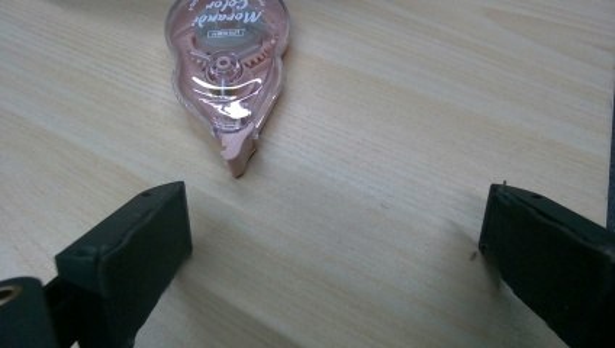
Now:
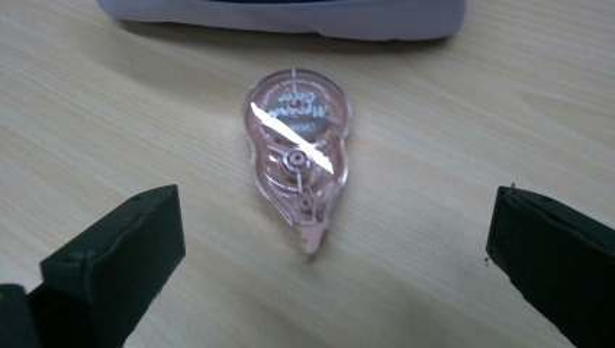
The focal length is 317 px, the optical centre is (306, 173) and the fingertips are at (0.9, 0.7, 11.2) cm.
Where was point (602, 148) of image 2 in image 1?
[567, 60]
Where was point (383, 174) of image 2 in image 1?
[325, 87]
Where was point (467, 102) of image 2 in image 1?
[423, 17]
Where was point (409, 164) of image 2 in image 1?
[355, 77]
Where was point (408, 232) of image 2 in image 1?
[351, 145]
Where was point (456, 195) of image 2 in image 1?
[407, 107]
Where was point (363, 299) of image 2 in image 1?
[295, 215]
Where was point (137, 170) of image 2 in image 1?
[44, 91]
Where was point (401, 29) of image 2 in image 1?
out of view
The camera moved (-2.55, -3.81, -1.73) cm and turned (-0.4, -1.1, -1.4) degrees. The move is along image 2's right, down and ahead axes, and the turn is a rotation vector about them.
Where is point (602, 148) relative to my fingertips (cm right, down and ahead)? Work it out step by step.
Same point in image 1: (567, 60)
Lens distortion: small
With the camera's turn undone = (567, 60) rotated by (0.4, 1.1, 1.4) degrees = (581, 62)
Disparity in y = 62 − 148 = -86 px
Pixels from centre = 62 − 173 = -111 px
Depth = (focal length × move down − pixels from centre × move ahead) ÷ disparity = (317 × (-3.81) − (-111) × (-1.73)) ÷ (-86) = (-1207.77 − 192.03) ÷ (-86) = -1399.8 ÷ (-86) = 16.3 cm
Right of the camera ≈ 15.4 cm
Down from the camera ≈ -1.3 cm
Offset = (right, down, depth) − fingertips = (15.4, -1.3, 16.3) − (0.9, 0.7, 11.2) = (14.5, -2.0, 5.1) cm
Between the fingers? no
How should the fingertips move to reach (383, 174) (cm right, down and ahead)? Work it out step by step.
Same point in image 1: (325, 87)
Lens distortion: small
With the camera's turn undone = (325, 87) rotated by (0.4, 1.1, 1.4) degrees = (333, 85)
Disparity in y = 85 − 174 = -89 px
Pixels from centre = 85 − 173 = -88 px
Depth = (focal length × move down − pixels from centre × move ahead) ÷ disparity = (317 × (-3.81) − (-88) × (-1.73)) ÷ (-89) = (-1207.77 − 152.24) ÷ (-89) = -1360.01 ÷ (-89) = 15.3 cm
Right of the camera = (x − centre x) × depth ÷ focal length = (383 − 306) × 15.3 ÷ 317 = 3.7 cm
Down from the camera = (y − centre y) × depth ÷ focal length = (174 − 173) × 15.3 ÷ 317 = 0.0 cm
Offset = (right, down, depth) − fingertips = (3.7, 0.0, 15.3) − (0.9, 0.7, 11.2) = (2.8, -0.7, 4.1) cm
Between the fingers? no
